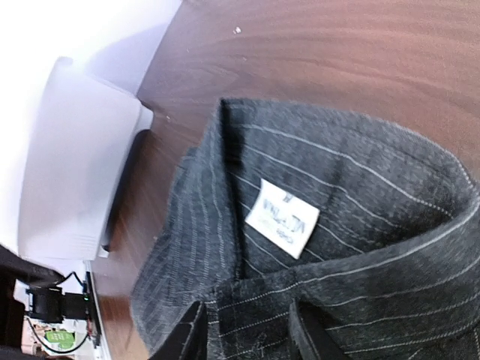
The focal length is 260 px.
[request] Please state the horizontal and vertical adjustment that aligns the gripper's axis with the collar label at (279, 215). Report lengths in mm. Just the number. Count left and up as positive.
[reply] (-13, 32)
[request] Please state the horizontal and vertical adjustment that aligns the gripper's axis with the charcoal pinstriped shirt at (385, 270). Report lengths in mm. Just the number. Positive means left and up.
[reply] (-40, 37)
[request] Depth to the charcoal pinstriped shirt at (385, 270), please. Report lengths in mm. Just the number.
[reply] 63
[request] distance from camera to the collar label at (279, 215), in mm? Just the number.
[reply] 102
